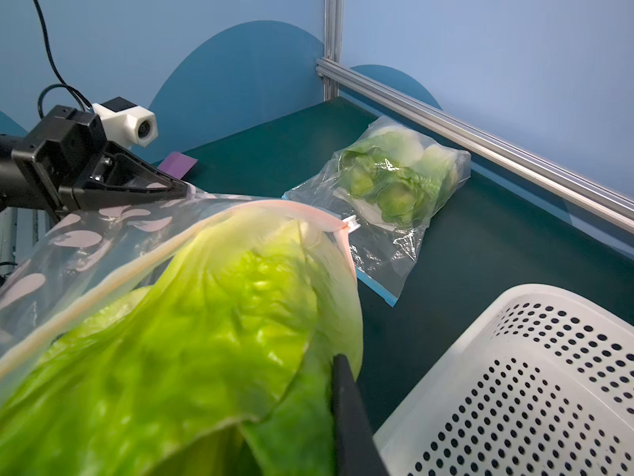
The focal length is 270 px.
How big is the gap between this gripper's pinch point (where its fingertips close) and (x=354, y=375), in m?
0.010

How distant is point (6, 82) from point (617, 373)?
0.909 m

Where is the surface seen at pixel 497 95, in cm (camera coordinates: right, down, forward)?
(32.6, -24.1, 47.2)

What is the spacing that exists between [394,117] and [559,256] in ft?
1.386

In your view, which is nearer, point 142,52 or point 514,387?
point 514,387

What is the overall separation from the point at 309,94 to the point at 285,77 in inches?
3.37

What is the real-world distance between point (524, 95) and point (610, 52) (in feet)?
0.339

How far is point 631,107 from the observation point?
351mm

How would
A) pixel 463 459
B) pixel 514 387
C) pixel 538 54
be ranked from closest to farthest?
pixel 463 459
pixel 514 387
pixel 538 54

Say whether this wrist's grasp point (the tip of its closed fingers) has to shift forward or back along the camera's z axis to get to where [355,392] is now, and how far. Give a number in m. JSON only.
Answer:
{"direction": "back", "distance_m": 0.018}

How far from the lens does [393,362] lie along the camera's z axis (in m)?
0.325

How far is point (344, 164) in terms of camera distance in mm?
468

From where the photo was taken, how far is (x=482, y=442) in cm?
27.7

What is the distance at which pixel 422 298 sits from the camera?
0.379m

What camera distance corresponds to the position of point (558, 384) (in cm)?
30.5

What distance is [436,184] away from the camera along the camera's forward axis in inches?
15.47

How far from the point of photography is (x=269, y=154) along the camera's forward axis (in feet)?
1.983

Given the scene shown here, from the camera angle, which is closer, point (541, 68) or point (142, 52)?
point (541, 68)

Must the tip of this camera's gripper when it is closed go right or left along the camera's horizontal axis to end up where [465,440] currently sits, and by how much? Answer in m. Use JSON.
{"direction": "right", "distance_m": 0.145}

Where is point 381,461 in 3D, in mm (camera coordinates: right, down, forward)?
(14, 45, 60)

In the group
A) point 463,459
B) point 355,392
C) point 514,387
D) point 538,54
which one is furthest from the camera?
point 538,54

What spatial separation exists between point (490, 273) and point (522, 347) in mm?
108

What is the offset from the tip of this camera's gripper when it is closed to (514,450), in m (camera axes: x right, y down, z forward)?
(0.189, 0.148, 0.175)

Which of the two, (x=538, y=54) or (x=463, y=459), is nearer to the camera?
(x=463, y=459)

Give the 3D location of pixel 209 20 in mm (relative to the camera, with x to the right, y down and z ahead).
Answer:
(-226, -423, 535)

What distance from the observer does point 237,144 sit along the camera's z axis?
2.072 feet

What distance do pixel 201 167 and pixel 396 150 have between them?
0.410 m
